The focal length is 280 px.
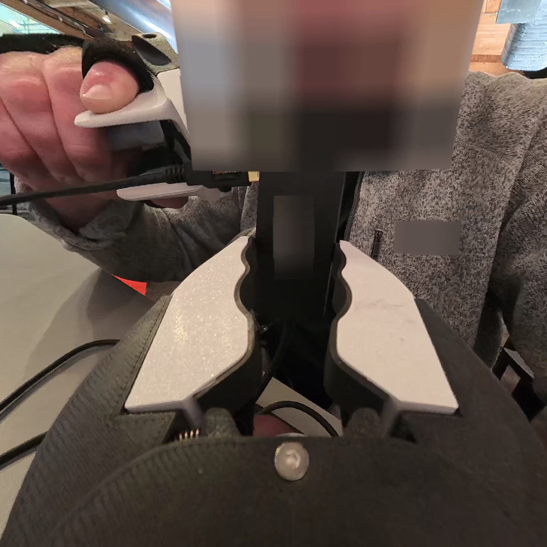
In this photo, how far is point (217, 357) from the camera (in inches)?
2.89

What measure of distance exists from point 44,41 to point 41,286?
281mm

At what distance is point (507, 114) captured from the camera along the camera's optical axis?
23.5 cm

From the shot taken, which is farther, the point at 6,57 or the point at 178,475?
the point at 6,57

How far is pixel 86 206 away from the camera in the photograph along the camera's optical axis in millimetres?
235

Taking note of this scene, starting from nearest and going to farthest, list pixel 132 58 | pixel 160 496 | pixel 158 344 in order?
pixel 160 496, pixel 158 344, pixel 132 58

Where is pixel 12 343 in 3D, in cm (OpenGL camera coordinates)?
(-22.3, -5.9, -26.3)

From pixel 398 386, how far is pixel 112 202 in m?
0.260

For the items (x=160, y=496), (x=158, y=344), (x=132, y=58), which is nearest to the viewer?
(x=160, y=496)

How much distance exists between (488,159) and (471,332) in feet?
0.529

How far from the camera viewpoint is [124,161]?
0.603ft

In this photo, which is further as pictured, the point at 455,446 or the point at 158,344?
the point at 158,344

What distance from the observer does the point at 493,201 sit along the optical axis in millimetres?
227

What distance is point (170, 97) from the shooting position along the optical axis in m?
0.136

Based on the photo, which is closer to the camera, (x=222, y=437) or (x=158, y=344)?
(x=222, y=437)

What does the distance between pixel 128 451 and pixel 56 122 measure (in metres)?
0.175

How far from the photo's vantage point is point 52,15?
5.103 m

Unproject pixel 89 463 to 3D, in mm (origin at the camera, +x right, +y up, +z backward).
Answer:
(-33, -35, -56)

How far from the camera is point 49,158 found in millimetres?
169

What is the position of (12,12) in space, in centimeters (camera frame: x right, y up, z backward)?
(-433.0, 439.5, -494.7)

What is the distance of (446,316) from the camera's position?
267mm

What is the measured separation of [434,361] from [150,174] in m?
0.169
